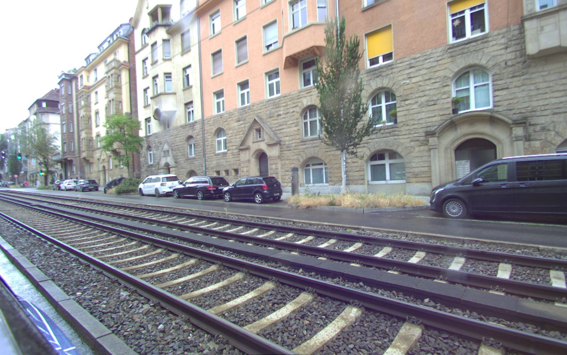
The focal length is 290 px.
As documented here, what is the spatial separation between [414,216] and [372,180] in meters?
6.85

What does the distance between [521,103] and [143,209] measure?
16.9 m

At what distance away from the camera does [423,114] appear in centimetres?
1442

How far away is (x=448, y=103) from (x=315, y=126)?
7815mm

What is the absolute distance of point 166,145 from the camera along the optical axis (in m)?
30.2

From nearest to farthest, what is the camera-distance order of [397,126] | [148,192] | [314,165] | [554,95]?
[554,95], [397,126], [314,165], [148,192]

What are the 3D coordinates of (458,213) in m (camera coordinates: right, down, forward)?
(5.75, 1.14, 9.44)

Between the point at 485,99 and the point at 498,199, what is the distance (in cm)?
656

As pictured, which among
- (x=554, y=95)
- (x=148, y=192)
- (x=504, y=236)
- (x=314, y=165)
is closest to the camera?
(x=504, y=236)

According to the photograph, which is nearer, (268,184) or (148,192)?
(268,184)

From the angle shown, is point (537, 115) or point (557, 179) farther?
point (537, 115)

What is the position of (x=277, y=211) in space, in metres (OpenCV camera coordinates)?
(-0.08, 1.42, 12.38)

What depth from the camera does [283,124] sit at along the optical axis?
20214 mm

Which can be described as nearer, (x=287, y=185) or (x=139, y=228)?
(x=139, y=228)

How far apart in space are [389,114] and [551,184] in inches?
337

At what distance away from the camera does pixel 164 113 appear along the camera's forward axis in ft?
96.3

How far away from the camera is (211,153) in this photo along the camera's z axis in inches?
1010

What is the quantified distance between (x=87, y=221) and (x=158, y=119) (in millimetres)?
22067

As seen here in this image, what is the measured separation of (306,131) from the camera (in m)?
19.6

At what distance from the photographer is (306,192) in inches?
623

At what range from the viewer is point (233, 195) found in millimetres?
16807

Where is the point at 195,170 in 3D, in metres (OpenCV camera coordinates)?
(-7.76, -0.56, 27.37)

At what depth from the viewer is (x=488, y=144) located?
43.3 feet
